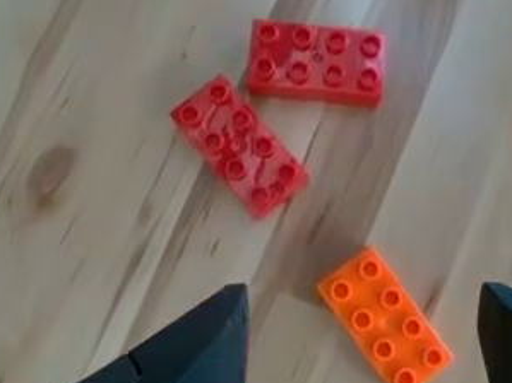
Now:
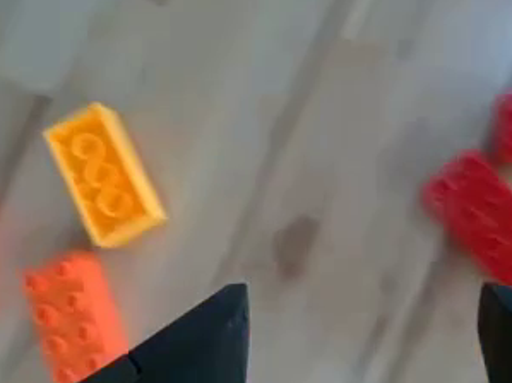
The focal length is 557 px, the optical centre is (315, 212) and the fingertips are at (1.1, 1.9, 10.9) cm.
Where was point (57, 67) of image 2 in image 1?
out of view
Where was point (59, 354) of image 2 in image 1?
out of view
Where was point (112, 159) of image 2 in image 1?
out of view
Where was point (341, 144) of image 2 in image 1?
[101, 73]
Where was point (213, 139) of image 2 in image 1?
out of view
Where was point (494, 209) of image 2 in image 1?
[240, 135]
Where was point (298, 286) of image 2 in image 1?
[54, 217]
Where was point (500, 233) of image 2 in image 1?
[245, 158]
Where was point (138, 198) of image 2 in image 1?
out of view
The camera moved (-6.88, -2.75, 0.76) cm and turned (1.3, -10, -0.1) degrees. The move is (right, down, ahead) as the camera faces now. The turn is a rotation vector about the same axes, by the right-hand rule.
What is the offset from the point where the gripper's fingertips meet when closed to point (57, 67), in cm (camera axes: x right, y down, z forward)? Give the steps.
Match in image 1: out of view, so can't triangulate
Estimated depth ≈ 30.0 cm
Right of the camera = (x − centre x) × depth / focal length = (57 − 315) × 30.0 / 557 = -13.9 cm
Down from the camera = (y − centre y) × depth / focal length = (67 − 212) × 30.0 / 557 = -7.8 cm
From the fingertips = (right, down, depth) − fingertips = (-13.9, -7.8, 30.0) − (1.1, 1.9, 10.9) = (-15.0, -9.7, 19.1) cm
Would closing now pinch that exact spot? no
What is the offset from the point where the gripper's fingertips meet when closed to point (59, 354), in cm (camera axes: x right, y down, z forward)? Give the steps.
Match in image 1: out of view, so can't triangulate
Estimated depth ≈ 26.1 cm
Right of the camera = (x − centre x) × depth / focal length = (59 − 315) × 26.1 / 557 = -12.0 cm
Down from the camera = (y − centre y) × depth / focal length = (354 − 212) × 26.1 / 557 = 6.7 cm
From the fingertips = (right, down, depth) − fingertips = (-12.0, 6.7, 26.1) − (1.1, 1.9, 10.9) = (-13.1, 4.8, 15.2) cm
Would closing now pinch that exact spot? no
